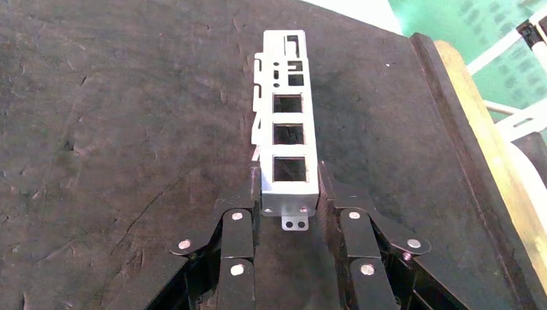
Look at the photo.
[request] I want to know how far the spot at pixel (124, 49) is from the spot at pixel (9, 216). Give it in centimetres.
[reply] 11.7 centimetres
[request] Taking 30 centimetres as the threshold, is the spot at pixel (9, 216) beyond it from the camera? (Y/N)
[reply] N
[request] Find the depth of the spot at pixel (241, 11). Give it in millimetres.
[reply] 275 millimetres
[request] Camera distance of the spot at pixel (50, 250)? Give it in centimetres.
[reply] 14.8 centimetres
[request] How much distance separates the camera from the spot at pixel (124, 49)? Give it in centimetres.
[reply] 21.2 centimetres
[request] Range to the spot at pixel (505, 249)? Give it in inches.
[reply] 10.5 inches
